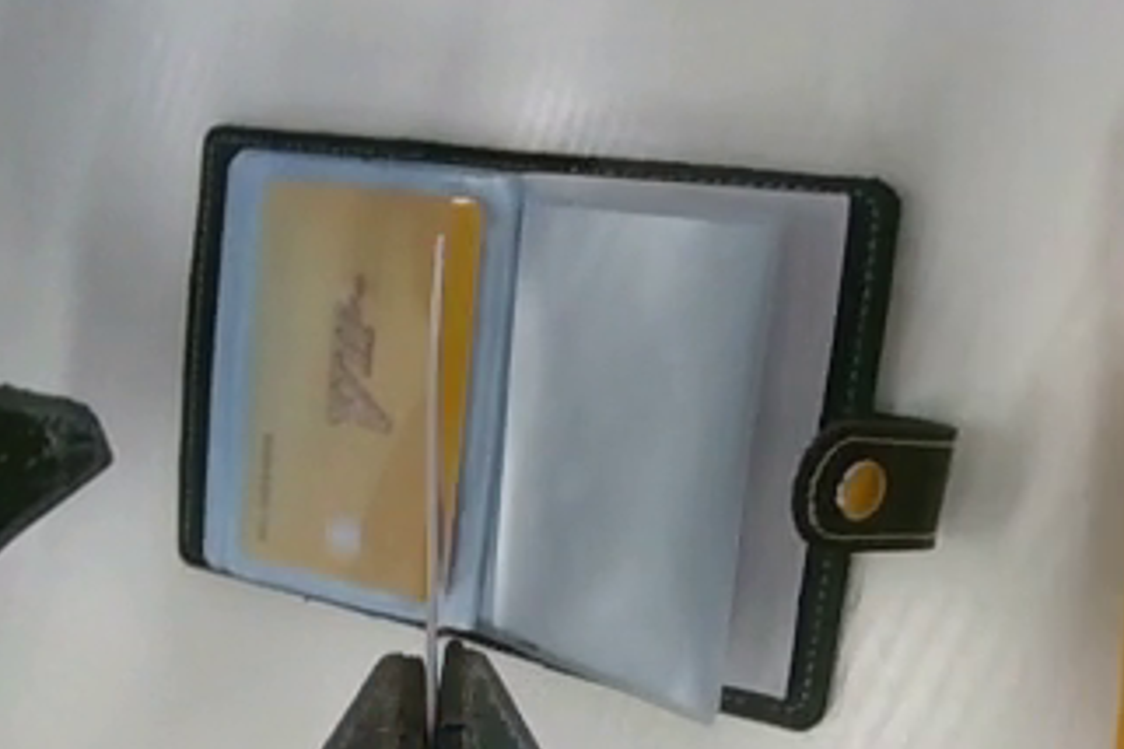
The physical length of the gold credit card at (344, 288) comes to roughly 85 mm.
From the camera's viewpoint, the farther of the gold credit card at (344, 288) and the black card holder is the gold credit card.
